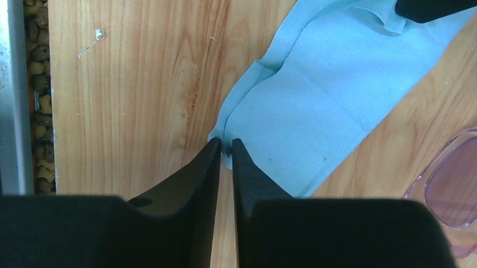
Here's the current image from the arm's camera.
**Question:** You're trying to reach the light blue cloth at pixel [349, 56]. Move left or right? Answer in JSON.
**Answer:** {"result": "right"}

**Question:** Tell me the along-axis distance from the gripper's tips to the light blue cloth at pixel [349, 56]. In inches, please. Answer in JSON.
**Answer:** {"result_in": 1.0}

